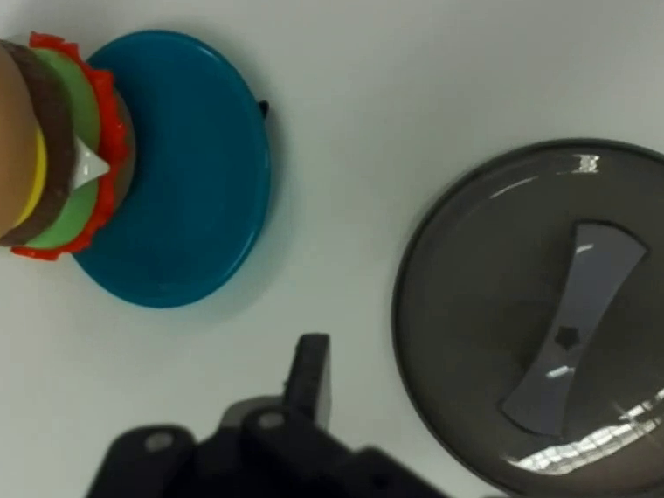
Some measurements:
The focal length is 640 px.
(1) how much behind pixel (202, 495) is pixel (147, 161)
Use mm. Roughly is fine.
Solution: 135 mm
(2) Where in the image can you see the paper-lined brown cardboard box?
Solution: no paper-lined brown cardboard box visible
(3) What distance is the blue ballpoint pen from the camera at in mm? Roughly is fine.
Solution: blue ballpoint pen not visible
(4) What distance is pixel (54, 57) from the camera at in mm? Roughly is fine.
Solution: 223 mm
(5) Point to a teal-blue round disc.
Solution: (190, 169)
